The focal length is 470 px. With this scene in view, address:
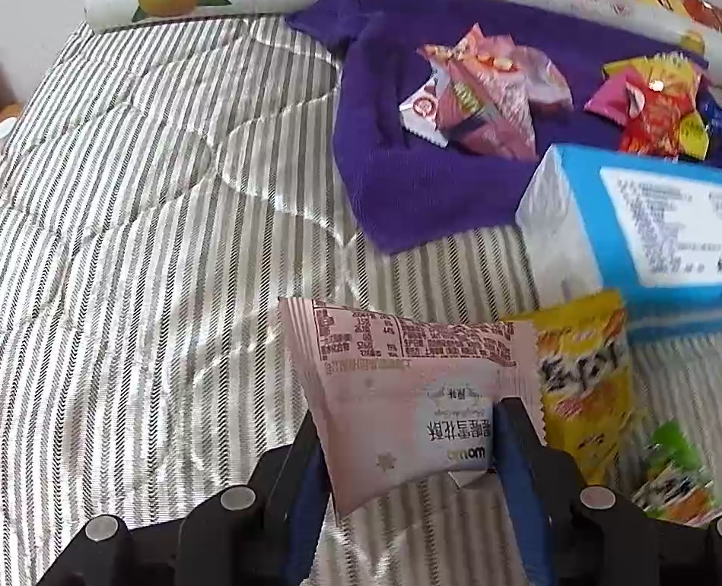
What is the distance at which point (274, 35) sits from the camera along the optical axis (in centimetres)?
32.8

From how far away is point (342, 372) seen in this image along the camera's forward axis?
0.102 meters

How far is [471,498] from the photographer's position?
179 millimetres

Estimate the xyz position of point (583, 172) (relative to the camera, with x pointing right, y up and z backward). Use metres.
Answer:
(0.102, 0.057, -0.195)

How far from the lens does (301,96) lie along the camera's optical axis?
29.0 centimetres

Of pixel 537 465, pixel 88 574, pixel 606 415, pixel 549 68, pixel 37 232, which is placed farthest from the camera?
pixel 549 68

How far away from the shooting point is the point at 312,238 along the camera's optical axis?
0.237 metres

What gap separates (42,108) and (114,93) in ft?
0.212

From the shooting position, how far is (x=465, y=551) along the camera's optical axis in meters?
0.168

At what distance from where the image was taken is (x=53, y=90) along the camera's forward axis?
0.282 meters

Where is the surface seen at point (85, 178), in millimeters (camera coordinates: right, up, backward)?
(-171, 69, -245)

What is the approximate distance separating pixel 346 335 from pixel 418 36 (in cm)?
30.9

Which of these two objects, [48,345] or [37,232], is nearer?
[48,345]

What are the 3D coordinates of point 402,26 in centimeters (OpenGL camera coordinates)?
(2.8, 20.9, -32.4)

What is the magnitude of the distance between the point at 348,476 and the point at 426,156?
162 millimetres

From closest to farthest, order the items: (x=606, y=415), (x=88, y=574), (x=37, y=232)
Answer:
1. (x=88, y=574)
2. (x=606, y=415)
3. (x=37, y=232)

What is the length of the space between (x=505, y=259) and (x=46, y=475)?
25.4cm

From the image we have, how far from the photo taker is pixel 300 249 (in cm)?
23.3

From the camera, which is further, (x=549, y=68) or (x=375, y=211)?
(x=549, y=68)

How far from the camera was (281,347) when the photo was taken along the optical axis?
206 millimetres

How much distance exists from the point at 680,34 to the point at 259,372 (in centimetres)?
49.3

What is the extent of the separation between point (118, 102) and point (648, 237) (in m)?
0.337

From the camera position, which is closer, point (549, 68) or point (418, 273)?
point (418, 273)
